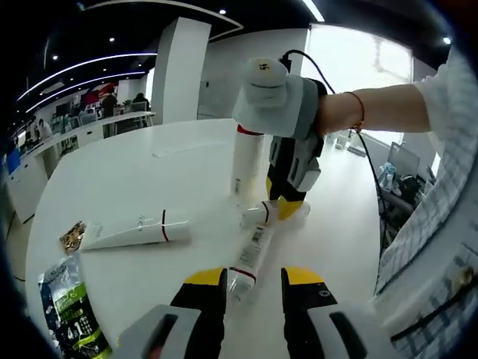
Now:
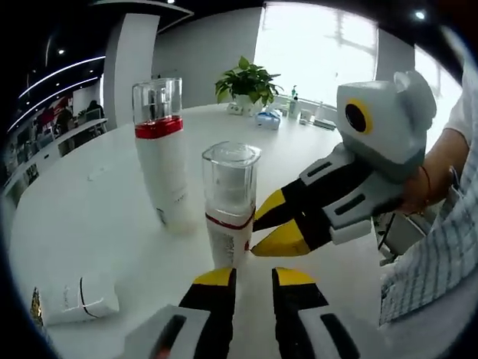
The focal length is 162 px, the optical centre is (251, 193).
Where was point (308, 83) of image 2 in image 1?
hidden
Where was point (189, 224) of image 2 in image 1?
[252, 196]
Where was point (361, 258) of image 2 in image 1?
[367, 242]
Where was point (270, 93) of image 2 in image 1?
hidden
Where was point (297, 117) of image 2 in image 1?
[334, 142]
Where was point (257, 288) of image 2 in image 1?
[294, 238]
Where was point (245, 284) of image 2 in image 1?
[287, 234]
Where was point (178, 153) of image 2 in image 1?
[261, 146]
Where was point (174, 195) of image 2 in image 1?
[252, 172]
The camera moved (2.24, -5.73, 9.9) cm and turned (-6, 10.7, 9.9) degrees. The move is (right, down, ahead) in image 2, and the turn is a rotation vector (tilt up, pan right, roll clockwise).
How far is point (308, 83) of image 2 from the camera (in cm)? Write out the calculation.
Match in image 1: hidden, so can't triangulate
Depth ≈ 171.1 cm
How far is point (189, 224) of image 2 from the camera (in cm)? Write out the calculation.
Match in image 1: (252, 196)
Lens distortion: small
With the camera's turn undone = (252, 196) rotated by (6, -10.7, -9.9) degrees = (221, 181)
Parallax in y = 181 − 224 = -43 px
Pixels from centre = 181 − 193 = -12 px
Depth = (focal length × move down − pixels from centre × move ahead) / parallax = (162 × (-5.73) − (-12) × 9.9) / (-43) = (-928.26 − (-118.8)) / (-43) = -809.46 / (-43) = 18.8 cm
